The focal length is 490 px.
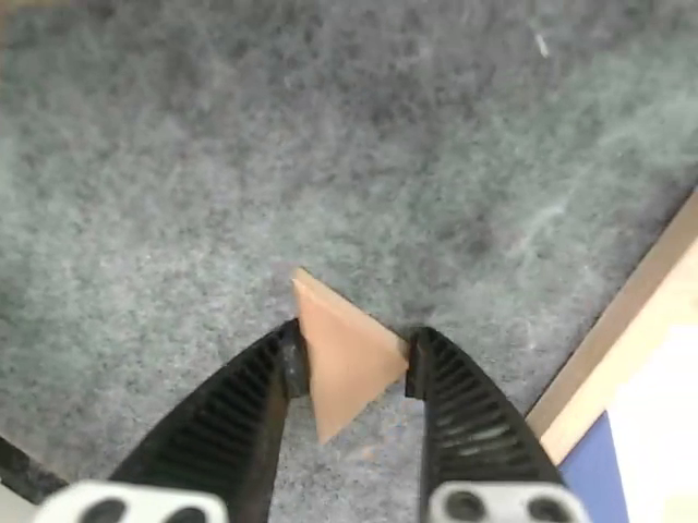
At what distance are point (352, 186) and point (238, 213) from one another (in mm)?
27

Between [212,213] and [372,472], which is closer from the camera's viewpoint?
[212,213]

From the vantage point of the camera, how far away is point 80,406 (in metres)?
0.13

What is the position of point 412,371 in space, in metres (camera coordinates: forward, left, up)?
(0.118, -0.017, -0.027)

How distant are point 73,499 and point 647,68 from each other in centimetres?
13.3

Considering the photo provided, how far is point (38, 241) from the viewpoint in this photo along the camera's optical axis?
0.368ft

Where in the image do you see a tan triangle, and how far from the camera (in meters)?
(344,376), 0.123 meters

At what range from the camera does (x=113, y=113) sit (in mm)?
102

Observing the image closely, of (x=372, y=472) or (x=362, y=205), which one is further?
(x=372, y=472)

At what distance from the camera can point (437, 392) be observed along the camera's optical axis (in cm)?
10.1

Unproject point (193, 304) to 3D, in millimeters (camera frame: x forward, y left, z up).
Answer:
(121, 37, -12)

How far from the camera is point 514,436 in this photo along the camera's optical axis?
8.9 cm

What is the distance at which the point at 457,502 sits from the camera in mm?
75

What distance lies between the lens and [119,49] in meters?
0.10

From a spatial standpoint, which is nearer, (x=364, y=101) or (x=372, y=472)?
(x=364, y=101)

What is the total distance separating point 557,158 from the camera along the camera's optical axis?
0.11 meters

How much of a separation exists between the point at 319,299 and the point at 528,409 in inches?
2.83

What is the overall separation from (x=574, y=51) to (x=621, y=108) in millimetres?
17
